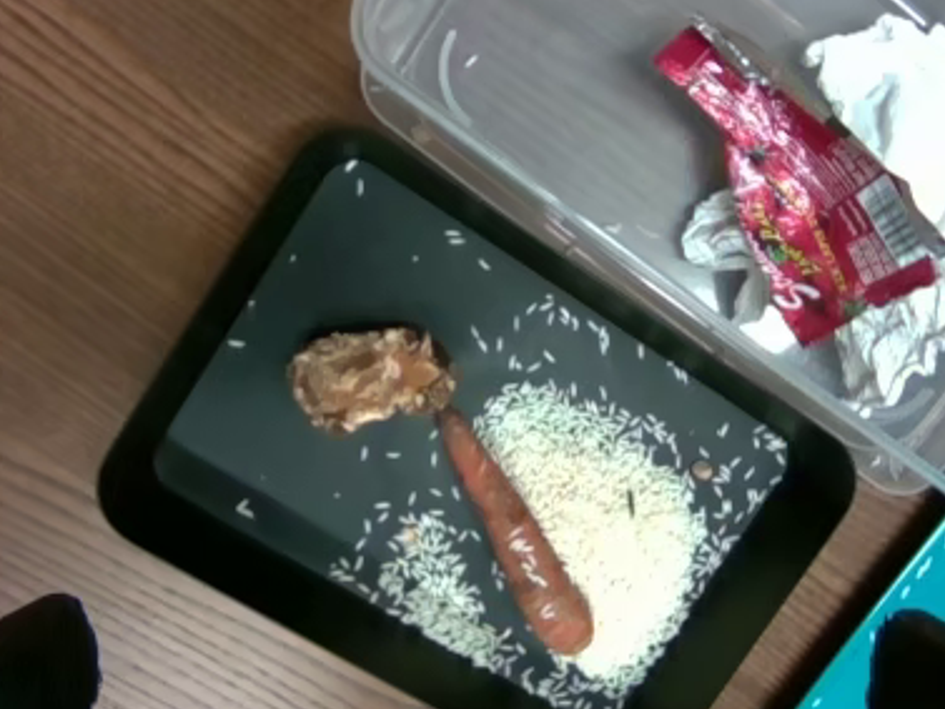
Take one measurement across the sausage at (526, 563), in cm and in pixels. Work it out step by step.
Actual size ≈ 12.3 cm
Edges: (436, 413), (578, 649)
Apparent size = √((578 - 436)² + (649 - 413)²) = 275 px
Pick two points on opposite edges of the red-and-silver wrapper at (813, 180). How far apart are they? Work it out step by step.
Actual size ≈ 11.2 cm
Edges: (745, 51), (879, 306)
Apparent size = √((879 - 745)² + (306 - 51)²) = 288 px
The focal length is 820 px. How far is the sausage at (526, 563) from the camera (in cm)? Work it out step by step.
Depth = focal length · actual size / apparent size = 820 · 12.3 / 275 = 36.7 cm
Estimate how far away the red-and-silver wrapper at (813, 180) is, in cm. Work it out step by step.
Depth = focal length · actual size / apparent size = 820 · 11.2 / 288 = 31.9 cm
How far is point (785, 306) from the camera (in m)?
0.330
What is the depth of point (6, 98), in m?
0.326
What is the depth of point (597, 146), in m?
0.350
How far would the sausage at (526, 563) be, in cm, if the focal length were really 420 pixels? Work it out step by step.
Depth = focal length · actual size / apparent size = 420 · 12.3 / 275 = 18.8 cm
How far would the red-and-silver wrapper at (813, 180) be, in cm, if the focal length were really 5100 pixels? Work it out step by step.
Depth = focal length · actual size / apparent size = 5100 · 11.2 / 288 = 198.3 cm
